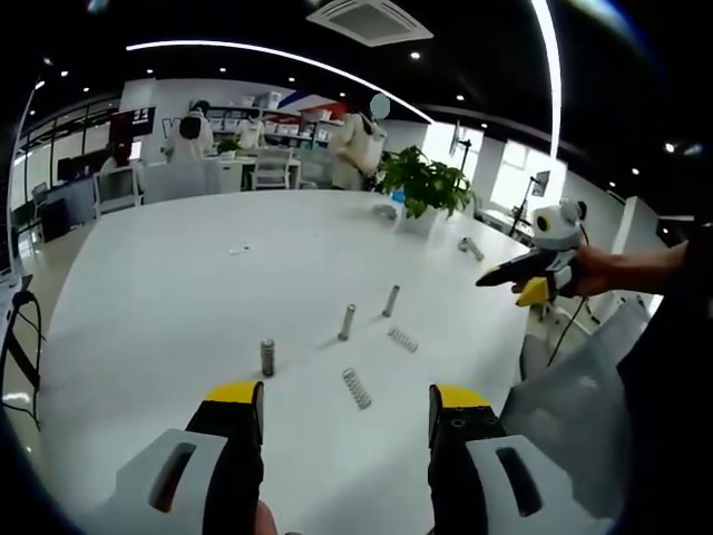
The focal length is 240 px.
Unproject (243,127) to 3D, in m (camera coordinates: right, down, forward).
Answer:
(-1.984, -2.771, 3.365)

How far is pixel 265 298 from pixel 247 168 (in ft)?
9.635

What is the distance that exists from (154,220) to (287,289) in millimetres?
597

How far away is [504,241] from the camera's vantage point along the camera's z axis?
1.362 metres

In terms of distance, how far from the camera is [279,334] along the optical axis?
0.314 metres

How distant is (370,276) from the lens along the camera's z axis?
515 millimetres

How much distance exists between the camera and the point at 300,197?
3.457 feet

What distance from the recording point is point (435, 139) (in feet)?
16.789

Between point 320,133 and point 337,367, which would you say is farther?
point 320,133

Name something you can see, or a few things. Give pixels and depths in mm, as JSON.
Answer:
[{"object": "sprung pin", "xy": [269, 357], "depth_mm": 233}, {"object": "potted plant", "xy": [423, 184], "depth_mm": 782}]

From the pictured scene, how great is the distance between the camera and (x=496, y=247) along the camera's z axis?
109.4 centimetres

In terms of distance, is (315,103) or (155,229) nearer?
(155,229)

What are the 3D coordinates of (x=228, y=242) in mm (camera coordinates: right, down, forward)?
(-302, -88, 524)

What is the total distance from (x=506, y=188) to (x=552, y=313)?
3256mm

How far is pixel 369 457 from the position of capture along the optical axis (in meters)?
0.188

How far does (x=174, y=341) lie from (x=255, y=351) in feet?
0.401

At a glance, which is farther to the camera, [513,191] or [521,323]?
[513,191]

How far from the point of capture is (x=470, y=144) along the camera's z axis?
177.8 centimetres
